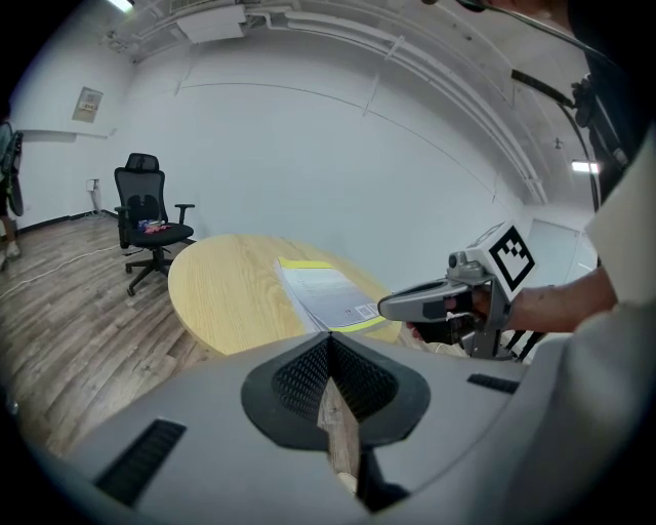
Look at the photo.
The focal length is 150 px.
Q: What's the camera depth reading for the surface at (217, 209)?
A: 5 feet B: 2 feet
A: A
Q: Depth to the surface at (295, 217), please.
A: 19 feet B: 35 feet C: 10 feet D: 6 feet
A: D
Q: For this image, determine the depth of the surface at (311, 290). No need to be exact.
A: 1 foot
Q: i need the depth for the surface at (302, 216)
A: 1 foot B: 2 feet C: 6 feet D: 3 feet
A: C
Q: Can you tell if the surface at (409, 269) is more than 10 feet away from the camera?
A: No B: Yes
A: A
